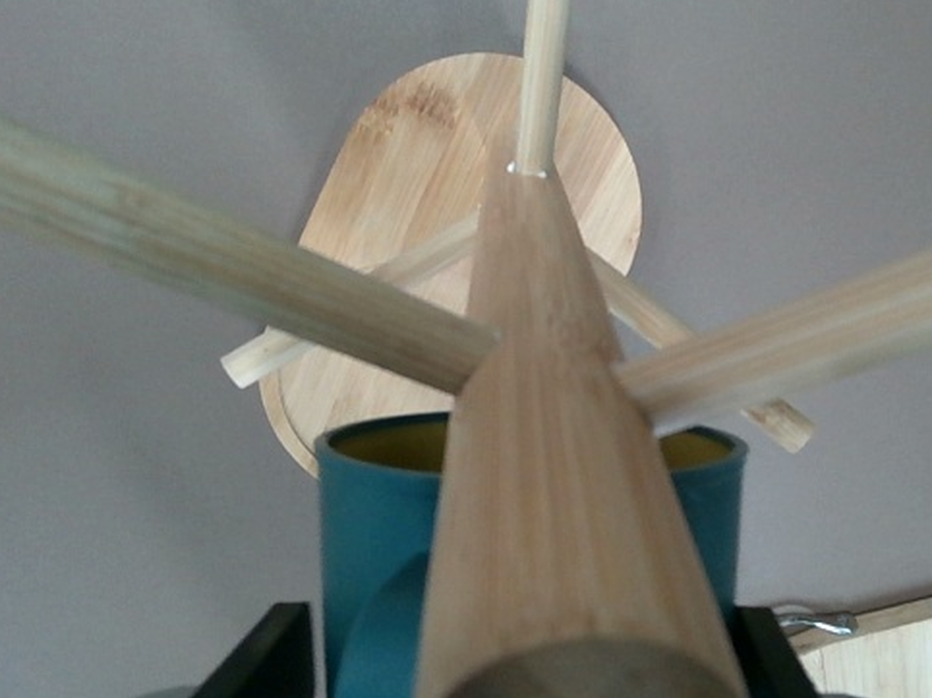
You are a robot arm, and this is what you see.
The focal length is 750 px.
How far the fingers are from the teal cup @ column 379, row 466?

The gap between the jaw tips and the teal cup @ column 379, row 466 is about 7.6 cm.

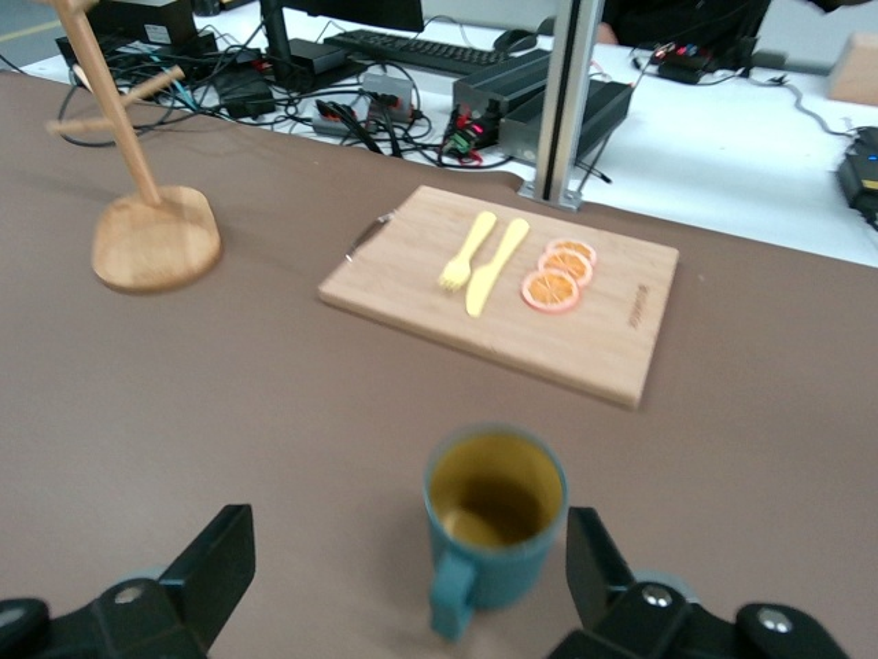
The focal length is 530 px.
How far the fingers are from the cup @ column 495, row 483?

The gap between the jaw tips and the cup @ column 495, row 483 is about 20.0 cm.

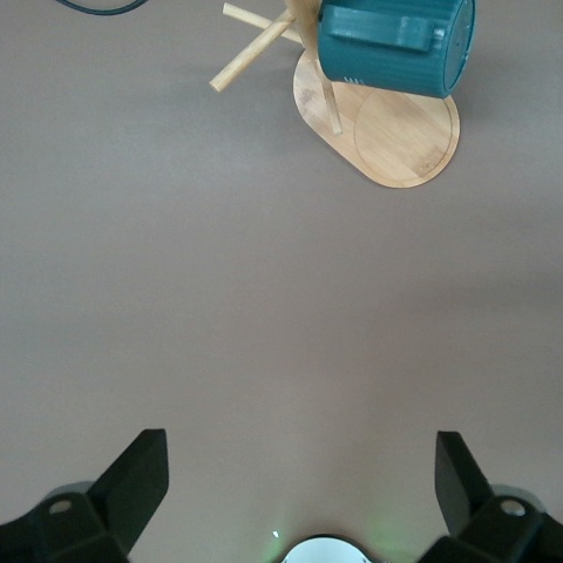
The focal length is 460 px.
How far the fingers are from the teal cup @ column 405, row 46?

The gap between the jaw tips and the teal cup @ column 405, row 46 is about 26.8 cm.

